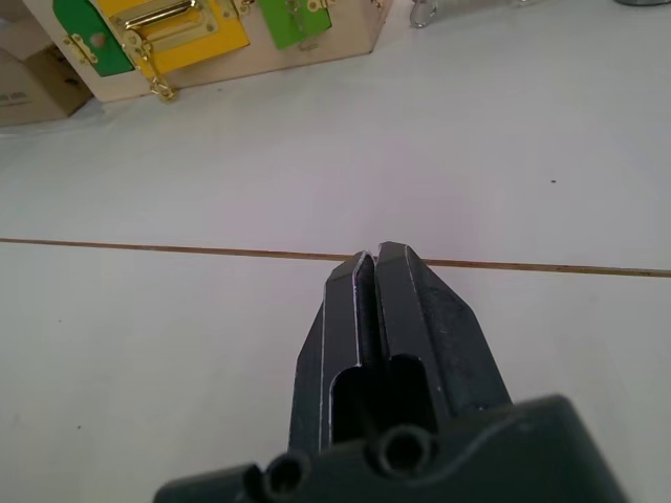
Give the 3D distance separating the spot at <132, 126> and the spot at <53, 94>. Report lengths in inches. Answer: 5.6
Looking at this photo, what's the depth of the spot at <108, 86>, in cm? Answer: 41.5
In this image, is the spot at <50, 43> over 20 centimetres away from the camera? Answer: Yes
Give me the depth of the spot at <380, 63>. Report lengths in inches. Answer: 11.7
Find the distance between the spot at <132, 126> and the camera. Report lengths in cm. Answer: 36.8
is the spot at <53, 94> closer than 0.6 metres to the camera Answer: Yes
